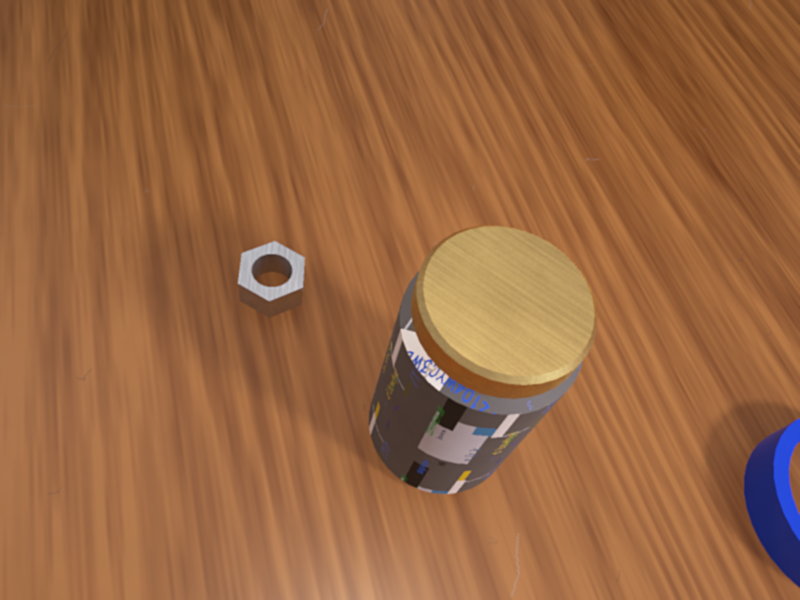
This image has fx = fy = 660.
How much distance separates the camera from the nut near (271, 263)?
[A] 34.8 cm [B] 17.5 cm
A
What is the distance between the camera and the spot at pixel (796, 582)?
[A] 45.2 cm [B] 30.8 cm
B
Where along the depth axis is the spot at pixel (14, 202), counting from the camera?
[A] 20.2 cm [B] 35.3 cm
B
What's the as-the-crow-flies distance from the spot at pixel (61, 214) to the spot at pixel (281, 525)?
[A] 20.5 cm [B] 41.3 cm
A
